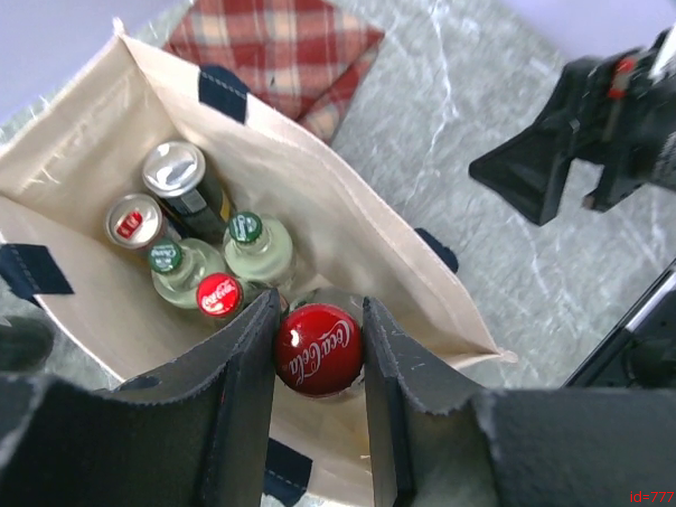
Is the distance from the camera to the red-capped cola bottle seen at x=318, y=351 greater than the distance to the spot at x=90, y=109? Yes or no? No
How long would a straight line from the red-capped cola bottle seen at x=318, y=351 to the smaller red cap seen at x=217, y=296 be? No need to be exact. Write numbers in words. Eighteen centimetres
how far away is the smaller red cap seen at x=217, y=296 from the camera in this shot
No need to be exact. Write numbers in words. Twenty-six centimetres
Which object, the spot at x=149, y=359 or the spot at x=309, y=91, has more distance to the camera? The spot at x=309, y=91
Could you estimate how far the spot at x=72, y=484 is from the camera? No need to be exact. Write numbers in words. Three centimetres
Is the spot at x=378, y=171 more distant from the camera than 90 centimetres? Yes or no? No
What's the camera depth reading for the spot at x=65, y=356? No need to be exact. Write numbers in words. Forty-nine centimetres
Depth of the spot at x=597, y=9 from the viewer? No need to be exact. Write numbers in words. Fifty-five centimetres
